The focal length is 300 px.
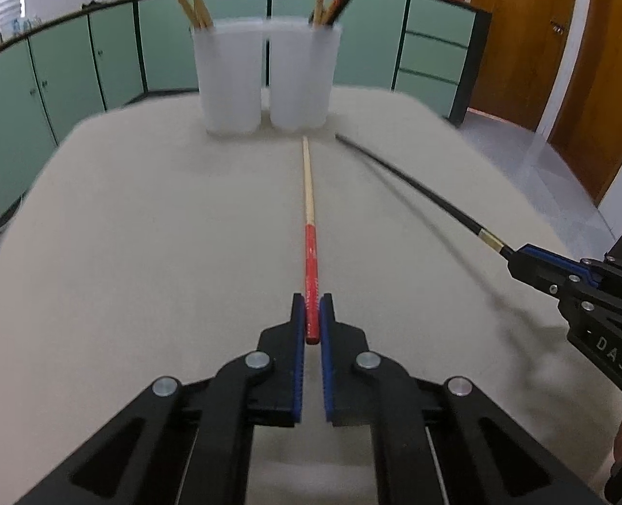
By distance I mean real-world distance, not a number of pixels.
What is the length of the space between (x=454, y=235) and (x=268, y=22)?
28.6cm

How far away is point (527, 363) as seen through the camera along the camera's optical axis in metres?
0.15

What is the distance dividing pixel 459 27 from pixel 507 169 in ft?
2.70

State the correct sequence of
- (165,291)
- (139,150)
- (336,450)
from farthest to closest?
(139,150) → (165,291) → (336,450)

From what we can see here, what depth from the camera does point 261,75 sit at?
26.3cm

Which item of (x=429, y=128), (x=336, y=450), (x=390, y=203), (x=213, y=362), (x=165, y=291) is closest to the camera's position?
(x=336, y=450)

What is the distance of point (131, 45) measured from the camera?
1.31 m

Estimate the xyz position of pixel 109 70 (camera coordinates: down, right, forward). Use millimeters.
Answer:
(-1069, -1224, 1221)

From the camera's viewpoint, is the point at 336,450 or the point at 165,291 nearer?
the point at 336,450

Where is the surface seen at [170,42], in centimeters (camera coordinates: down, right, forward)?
(-131.6, -90.4, 137.5)

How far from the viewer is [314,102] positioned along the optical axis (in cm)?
29.3

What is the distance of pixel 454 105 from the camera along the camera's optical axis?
144.4 cm

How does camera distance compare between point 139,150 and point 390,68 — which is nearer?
point 139,150

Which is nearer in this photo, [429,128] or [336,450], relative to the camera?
[336,450]

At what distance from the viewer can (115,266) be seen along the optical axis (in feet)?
0.59

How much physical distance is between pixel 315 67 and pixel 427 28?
144.8cm

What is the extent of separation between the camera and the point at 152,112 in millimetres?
348

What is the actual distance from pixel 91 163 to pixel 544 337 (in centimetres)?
46.3

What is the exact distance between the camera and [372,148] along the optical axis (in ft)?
0.98

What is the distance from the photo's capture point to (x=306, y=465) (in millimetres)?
115

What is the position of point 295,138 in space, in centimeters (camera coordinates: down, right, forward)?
(-12.2, -1.7, 30.3)

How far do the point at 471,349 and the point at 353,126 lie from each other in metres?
0.28

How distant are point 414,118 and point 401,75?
4.372ft
